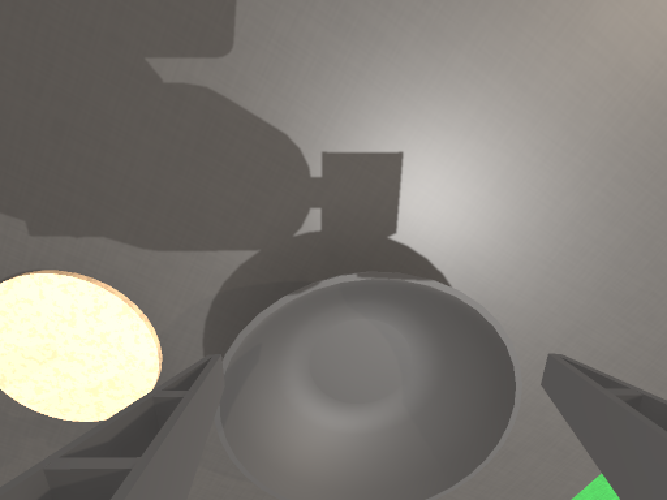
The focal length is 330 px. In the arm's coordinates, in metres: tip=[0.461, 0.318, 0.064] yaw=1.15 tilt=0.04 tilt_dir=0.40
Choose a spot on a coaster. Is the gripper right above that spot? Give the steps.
Coaster: pixel (74, 347)
Spot straight below the gripper: (360, 278)
Offset right in the picture ~ -0.151 m
Offset up in the picture ~ -0.052 m
Picture right, in the arm's axes = (cos(yaw), sin(yaw)) = (cos(1.15), sin(1.15)) = (0.408, 0.913)
Picture up, in the arm's axes = (-sin(yaw), cos(yaw)) = (-0.913, 0.408)
Move = offset right * picture right + offset up * picture up = -0.151 * (0.408, 0.913) + (-0.052) * (-0.913, 0.408) = (-0.014, -0.159) m
New position = tip + move = (0.461, 0.318) + (-0.014, -0.159) = (0.447, 0.159) m
Distance to move = sqrt((-0.014)**2 + (-0.159)**2) = 0.160 m
Lined up (within 0.02 m)? 0.160 >= 0.02, so no
